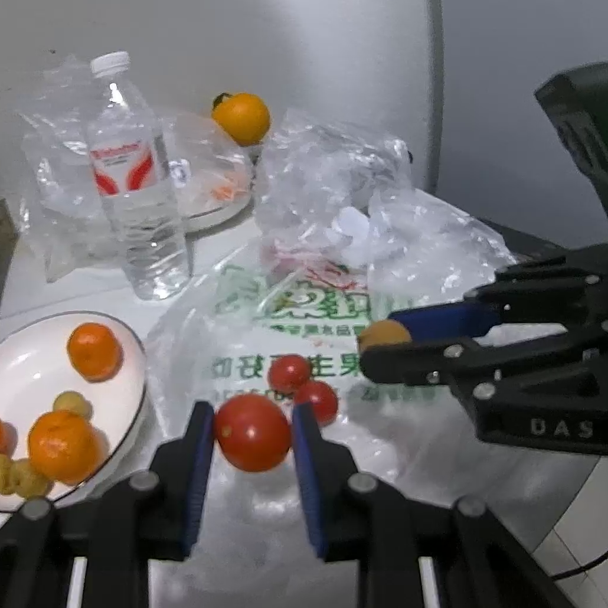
Should a rope on the orange near (64, 447) be pulled rightwards to centre it in the frame?
1) no
2) yes
2
Pulled directly away from the camera, would the red tomato near (254, 434) lead the way ahead of the orange near (64, 447)?
1) no
2) yes
1
Would sliding the red tomato near (254, 434) rightward in the image start closing the horizontal gap to the orange near (64, 447)?
1) yes
2) no
2
At a constant speed, which of the orange near (64, 447) or the red tomato near (254, 434) would the camera reach later if heading straight for it?
1) the red tomato
2) the orange
2
